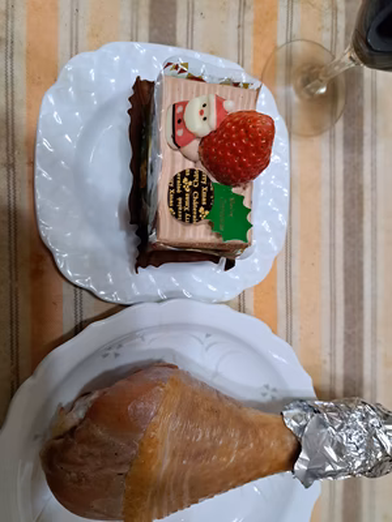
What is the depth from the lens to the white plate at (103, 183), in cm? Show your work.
Edge pixels: (158, 44), (158, 302)
Physical span across the view ≈ 17.6 cm
Span in the image = 302 − 44 = 258 px
Focal length ≈ 360 px
Depth = focal length × physical span / span in the image = 360 × 17.6 / 258 = 24.6 cm
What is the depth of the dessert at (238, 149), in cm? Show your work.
Edge pixels: (186, 62), (186, 261)
Physical span across the view ≈ 11.9 cm
Span in the image = 261 − 62 = 199 px
Depth = focal length × physical span / span in the image = 360 × 11.9 / 199 = 21.5 cm
